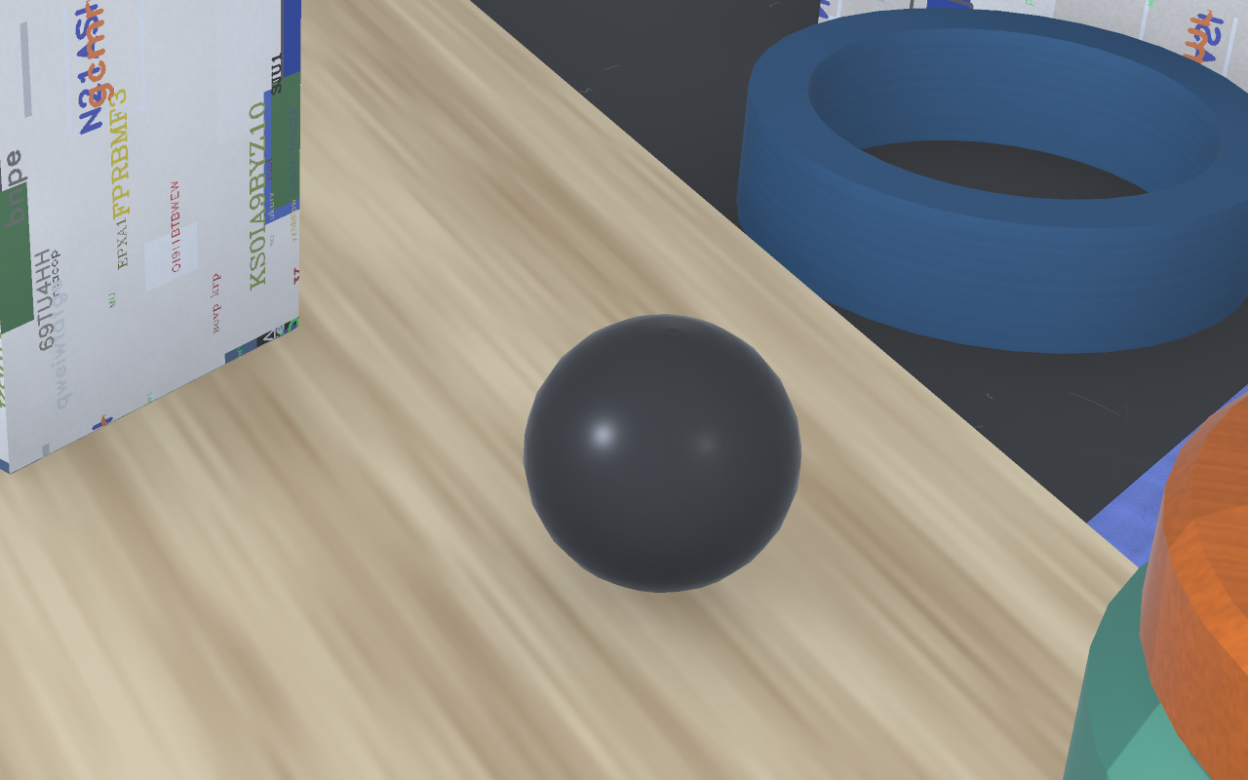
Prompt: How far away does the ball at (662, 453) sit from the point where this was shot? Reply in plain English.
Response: From the viewpoint of this photo, the ball at (662, 453) is 12.3 inches away.

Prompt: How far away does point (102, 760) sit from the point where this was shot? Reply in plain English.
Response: From the viewpoint of this photo, point (102, 760) is 11.7 inches away.

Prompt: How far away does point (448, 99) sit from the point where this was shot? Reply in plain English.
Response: From the viewpoint of this photo, point (448, 99) is 18.6 inches away.

